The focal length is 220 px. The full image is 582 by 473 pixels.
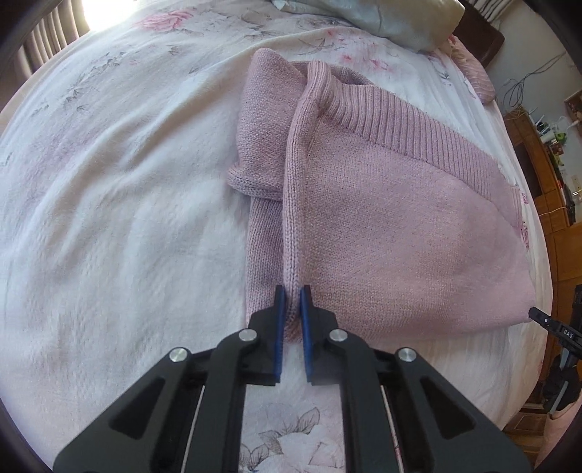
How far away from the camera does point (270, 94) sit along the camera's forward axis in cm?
15.8

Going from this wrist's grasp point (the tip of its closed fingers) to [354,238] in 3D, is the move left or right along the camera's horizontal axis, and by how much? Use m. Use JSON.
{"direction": "right", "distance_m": 0.049}

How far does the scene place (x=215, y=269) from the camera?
141mm

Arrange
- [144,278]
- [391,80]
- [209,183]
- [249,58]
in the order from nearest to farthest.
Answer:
[144,278] < [209,183] < [249,58] < [391,80]

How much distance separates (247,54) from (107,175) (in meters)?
0.188

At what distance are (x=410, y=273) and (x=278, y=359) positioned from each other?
0.471 feet

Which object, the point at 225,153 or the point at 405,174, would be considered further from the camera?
the point at 405,174

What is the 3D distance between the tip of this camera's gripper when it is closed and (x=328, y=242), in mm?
52

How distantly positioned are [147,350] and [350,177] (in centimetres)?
19.9

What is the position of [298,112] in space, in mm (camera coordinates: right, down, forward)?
(5, -101, 158)

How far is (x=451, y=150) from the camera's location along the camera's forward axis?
7.86 inches

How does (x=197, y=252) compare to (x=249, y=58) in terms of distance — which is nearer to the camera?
(x=197, y=252)

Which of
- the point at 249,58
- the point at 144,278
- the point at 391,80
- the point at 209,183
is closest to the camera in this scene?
the point at 144,278

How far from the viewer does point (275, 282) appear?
0.145m

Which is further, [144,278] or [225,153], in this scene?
[225,153]

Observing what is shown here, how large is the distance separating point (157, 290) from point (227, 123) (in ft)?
0.479

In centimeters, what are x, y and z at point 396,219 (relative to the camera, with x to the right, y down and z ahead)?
(9.2, -1.7, 18.3)

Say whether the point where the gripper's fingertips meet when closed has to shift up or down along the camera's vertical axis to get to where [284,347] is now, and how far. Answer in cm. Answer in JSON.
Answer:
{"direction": "down", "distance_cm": 3.7}

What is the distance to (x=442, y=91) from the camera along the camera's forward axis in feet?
1.088

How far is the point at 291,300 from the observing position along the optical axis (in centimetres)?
13.0

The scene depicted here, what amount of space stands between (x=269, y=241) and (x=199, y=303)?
0.206ft

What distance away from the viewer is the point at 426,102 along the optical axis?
26.7cm

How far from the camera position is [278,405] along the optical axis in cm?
12.4

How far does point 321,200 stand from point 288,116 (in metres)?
0.074

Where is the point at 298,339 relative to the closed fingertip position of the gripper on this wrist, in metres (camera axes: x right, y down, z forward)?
(0.004, 0.031, 0.006)

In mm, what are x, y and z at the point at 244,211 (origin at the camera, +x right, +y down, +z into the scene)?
(-34, -20, 156)

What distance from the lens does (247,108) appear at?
15.4 cm
